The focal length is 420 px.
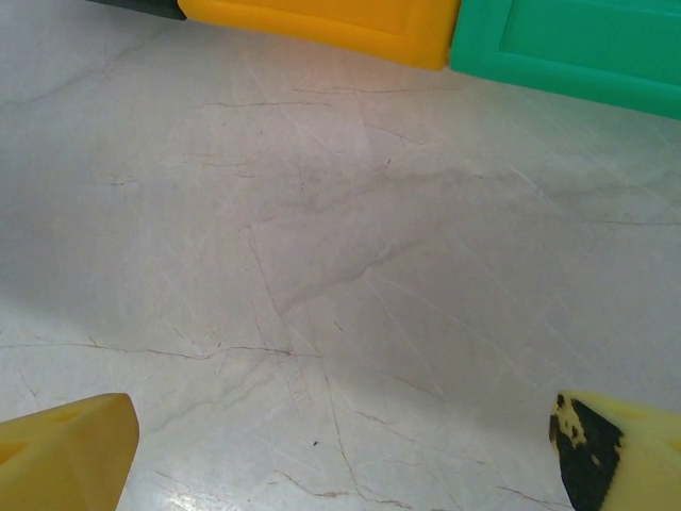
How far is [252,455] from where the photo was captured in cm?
16.3

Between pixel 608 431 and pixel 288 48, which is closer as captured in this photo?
pixel 608 431

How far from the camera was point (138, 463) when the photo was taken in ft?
0.58

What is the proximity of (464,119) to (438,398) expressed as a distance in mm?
110

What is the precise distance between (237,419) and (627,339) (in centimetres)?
14.5

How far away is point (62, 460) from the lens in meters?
0.07

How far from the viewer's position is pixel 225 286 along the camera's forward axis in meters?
0.18

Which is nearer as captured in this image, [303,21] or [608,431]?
[608,431]

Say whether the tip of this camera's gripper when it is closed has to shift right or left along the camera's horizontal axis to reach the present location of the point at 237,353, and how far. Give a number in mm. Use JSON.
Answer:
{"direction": "left", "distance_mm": 42}

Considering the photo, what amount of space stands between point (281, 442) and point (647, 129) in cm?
17.9

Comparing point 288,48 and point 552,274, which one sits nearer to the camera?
point 552,274

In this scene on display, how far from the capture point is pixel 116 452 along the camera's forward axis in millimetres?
86

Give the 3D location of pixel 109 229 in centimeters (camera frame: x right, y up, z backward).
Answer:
(-11.3, 1.4, -20.7)

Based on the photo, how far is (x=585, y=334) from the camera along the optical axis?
0.465 ft

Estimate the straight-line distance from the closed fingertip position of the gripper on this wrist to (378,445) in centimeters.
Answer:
6.9

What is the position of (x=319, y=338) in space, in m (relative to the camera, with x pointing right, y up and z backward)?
(-0.006, -0.032, -0.166)

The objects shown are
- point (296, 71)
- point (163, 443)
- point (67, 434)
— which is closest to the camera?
point (67, 434)

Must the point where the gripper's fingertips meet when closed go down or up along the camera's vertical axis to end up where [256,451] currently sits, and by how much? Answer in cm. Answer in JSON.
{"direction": "down", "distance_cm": 4.1}

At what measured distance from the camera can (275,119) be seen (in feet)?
0.64

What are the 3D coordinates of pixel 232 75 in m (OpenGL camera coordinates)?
(-0.051, 0.090, -0.207)

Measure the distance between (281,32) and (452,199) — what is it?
3.80 inches

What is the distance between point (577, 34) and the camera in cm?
12.3

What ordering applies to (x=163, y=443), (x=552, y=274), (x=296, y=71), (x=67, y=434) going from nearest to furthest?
(x=67, y=434) < (x=552, y=274) < (x=163, y=443) < (x=296, y=71)

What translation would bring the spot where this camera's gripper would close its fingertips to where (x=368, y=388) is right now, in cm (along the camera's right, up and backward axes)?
(1.1, -1.4, -6.4)

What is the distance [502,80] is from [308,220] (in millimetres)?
90

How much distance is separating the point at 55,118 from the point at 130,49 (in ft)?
0.19

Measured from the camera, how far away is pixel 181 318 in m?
0.18
